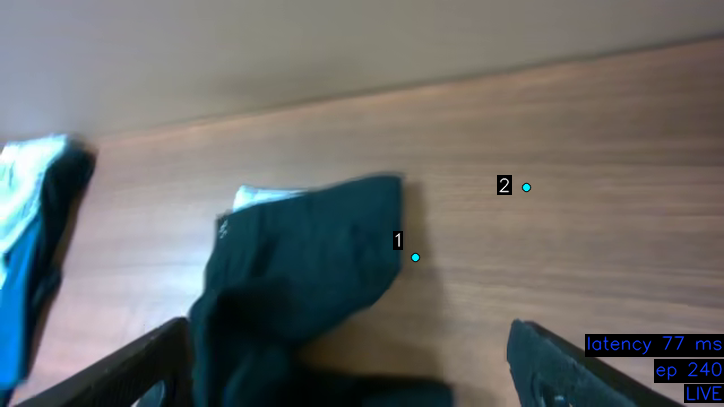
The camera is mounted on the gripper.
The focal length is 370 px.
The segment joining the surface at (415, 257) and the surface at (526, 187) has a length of 12.7 cm.
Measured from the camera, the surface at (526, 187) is 35.4 cm away.
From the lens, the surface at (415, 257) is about 36.8 cm away.
